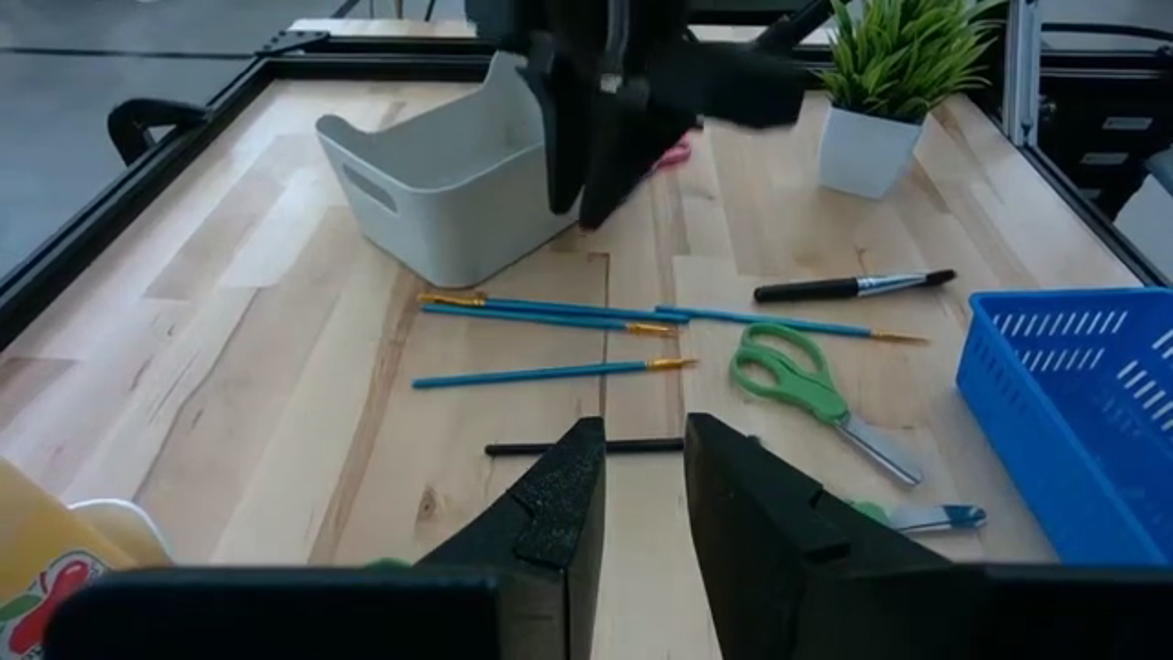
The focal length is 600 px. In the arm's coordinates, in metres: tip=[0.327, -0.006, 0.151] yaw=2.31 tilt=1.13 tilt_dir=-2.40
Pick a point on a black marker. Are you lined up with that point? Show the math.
Black marker: at (853, 286)
Where the gripper would land if it went straight down: below the image
Gap right in the image ≈ 0.159 m
Gap up in the image ≈ 0.232 m
Image right, in the arm's axes = (cos(yaw), sin(yaw)) = (cos(2.31), sin(2.31)) = (-0.674, 0.739)
Image up, in the arm's axes = (-sin(yaw), cos(yaw)) = (-0.739, -0.674)
Move = gap right * image right + gap up * image up = 0.159 * (-0.674, 0.739) + 0.232 * (-0.739, -0.674) = (-0.279, -0.039) m
Target = tip + move = (0.327, -0.006) + (-0.279, -0.039) = (0.048, -0.045) m
Distance to move = sqrt((-0.279)^2 + (-0.039)^2) = 0.282 m
Lined up (within 0.02 m)? 0.282 >= 0.02, so no
